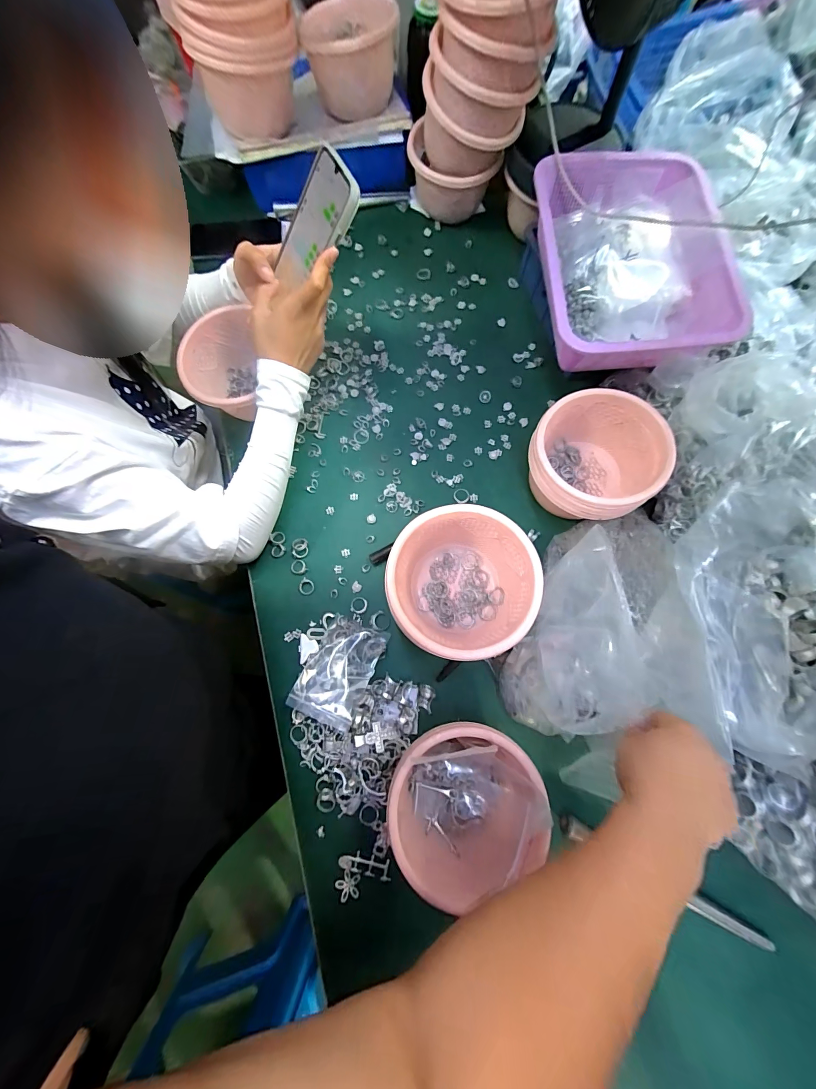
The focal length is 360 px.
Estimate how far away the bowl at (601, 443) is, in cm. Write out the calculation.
Endpoints: (527, 454), (676, 454)
Actual size ≈ 19.1 cm
Apparent size = 676 - 527 = 149 px
Depth = focal length × actual size / apparent size = 360 × 19.1 / 149 = 46.1 cm
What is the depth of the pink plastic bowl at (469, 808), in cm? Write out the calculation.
Endpoints: (463, 722), (463, 916)
Actual size ≈ 20.1 cm
Apparent size = 916 - 722 = 194 px
Depth = focal length × actual size / apparent size = 360 × 20.1 / 194 = 37.3 cm
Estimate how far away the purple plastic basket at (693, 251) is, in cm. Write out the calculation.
Endpoints: (642, 152), (642, 367)
Actual size ≈ 28.3 cm
Apparent size = 367 - 152 = 215 px
Depth = focal length × actual size / apparent size = 360 × 28.3 / 215 = 47.4 cm
